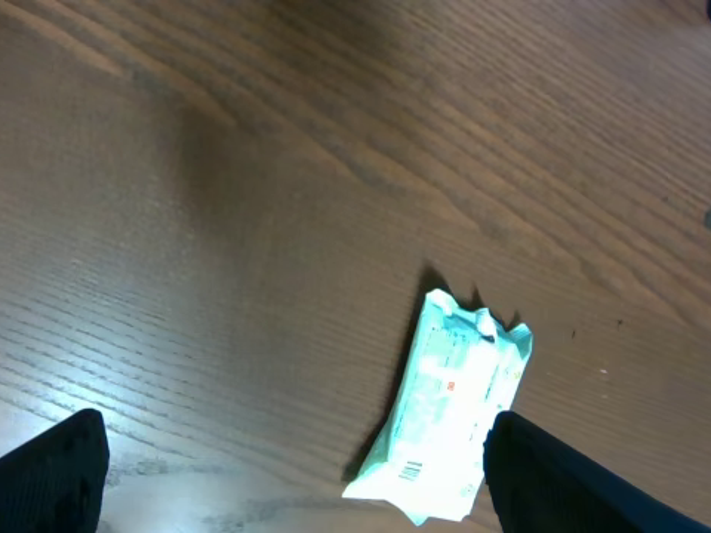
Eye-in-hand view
In the end effector frame, what up/down move lines me up with the small packet?
A. 15.3 centimeters down B. 15.3 centimeters up
Answer: A. 15.3 centimeters down
Looking at the image, how far left or right of the fingertips is the small packet?
A. 7.5 centimeters left B. 7.5 centimeters right
Answer: B. 7.5 centimeters right
Report the distance the small packet lies ahead of the fingertips along the gripper's heading.
A. 18.2 centimeters B. 12.6 centimeters
Answer: B. 12.6 centimeters
